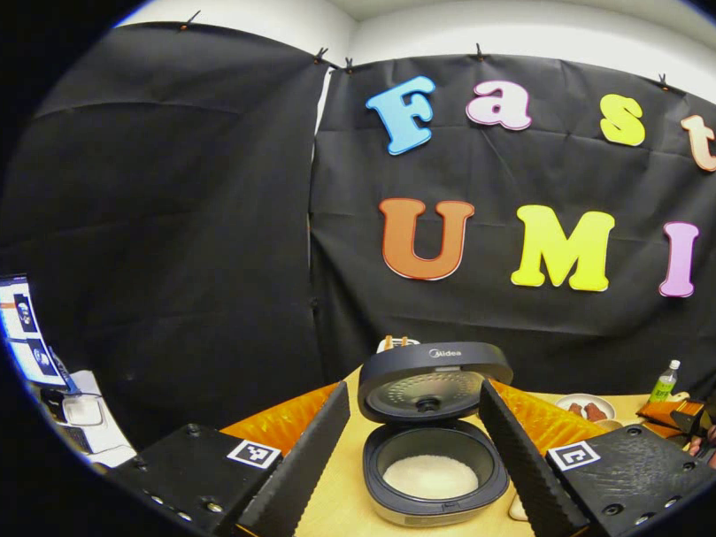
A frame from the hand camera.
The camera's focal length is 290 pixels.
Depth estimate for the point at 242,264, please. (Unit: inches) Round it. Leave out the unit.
33
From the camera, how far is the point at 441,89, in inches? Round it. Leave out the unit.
30
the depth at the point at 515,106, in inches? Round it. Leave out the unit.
26
